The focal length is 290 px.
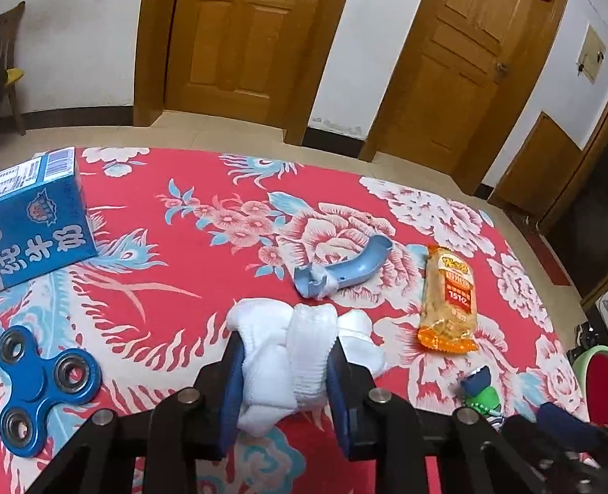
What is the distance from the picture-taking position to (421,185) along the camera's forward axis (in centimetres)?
173.0

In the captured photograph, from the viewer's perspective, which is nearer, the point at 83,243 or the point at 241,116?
the point at 83,243

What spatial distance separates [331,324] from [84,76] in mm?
1868

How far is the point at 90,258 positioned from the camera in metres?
0.15

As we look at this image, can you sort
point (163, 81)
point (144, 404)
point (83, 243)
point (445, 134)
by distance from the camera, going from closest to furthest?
point (144, 404) → point (83, 243) → point (163, 81) → point (445, 134)

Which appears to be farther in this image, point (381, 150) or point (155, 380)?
point (381, 150)

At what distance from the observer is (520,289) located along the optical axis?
0.26 m

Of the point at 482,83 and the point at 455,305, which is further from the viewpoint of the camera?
the point at 482,83

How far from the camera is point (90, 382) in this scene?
99 mm

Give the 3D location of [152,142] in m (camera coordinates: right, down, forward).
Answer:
(-0.765, -0.549, 1.298)

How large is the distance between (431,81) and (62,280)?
2013mm

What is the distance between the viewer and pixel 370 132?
1.59m

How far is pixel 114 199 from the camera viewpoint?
19.5cm

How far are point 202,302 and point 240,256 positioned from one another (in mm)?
43

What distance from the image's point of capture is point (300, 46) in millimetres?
1355

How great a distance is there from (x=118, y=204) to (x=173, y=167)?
0.07m

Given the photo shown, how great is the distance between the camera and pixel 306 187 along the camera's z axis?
0.887 ft

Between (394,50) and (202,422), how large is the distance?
5.453 feet

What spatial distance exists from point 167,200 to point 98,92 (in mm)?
1668

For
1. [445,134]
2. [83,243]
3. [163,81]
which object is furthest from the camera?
[445,134]

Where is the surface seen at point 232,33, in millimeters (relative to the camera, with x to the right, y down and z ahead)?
(-376, -1215, 1297)

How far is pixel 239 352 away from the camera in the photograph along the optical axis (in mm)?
100

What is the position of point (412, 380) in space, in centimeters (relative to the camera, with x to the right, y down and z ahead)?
(6.7, 7.9, 15.5)
